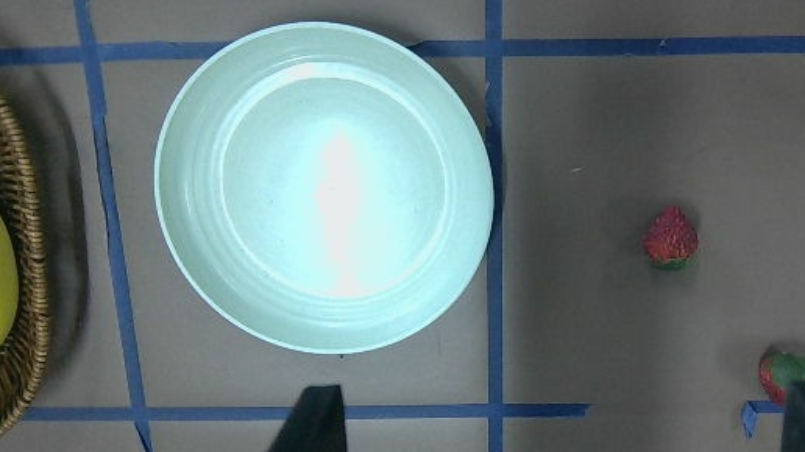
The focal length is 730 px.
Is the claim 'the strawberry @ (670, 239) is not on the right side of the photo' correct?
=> no
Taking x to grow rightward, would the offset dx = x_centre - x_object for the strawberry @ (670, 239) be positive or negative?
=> negative
